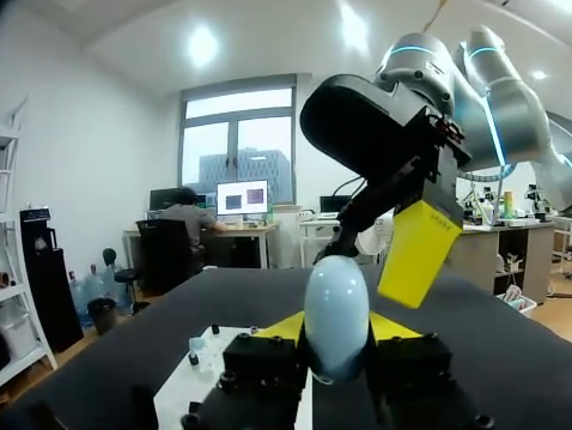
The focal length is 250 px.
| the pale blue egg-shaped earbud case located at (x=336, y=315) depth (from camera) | 8.6 cm. |
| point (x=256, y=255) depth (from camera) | 229.3 cm. |
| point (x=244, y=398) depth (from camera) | 6.5 cm. |
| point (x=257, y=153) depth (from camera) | 294.9 cm. |
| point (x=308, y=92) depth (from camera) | 272.3 cm. |
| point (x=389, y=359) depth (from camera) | 6.6 cm. |
